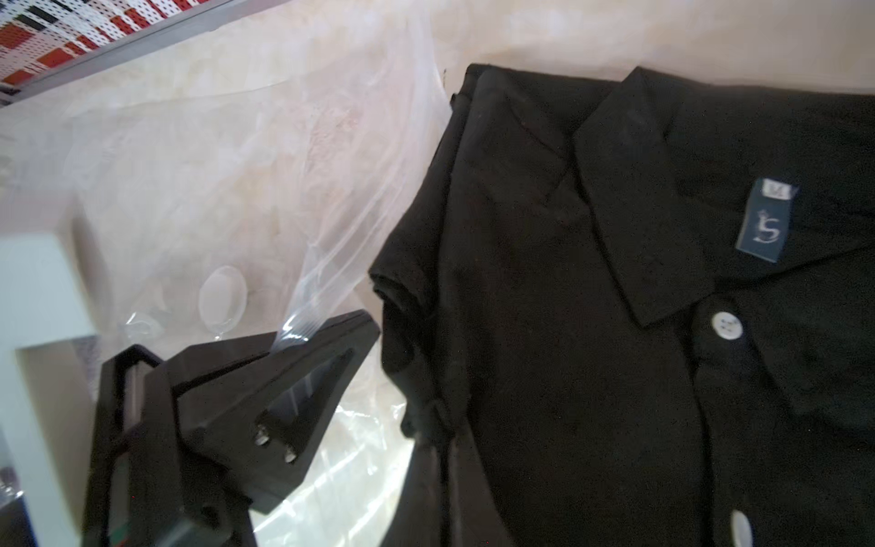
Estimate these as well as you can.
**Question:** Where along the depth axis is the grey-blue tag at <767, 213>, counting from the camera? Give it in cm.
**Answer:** It's roughly 13.4 cm from the lens.

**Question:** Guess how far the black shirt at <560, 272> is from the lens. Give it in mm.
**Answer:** The camera is 149 mm from the black shirt at <560, 272>.

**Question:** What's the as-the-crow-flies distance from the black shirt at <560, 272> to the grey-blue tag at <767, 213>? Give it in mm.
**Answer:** About 89 mm apart.

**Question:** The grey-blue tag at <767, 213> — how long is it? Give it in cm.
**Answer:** It's about 3.4 cm long.

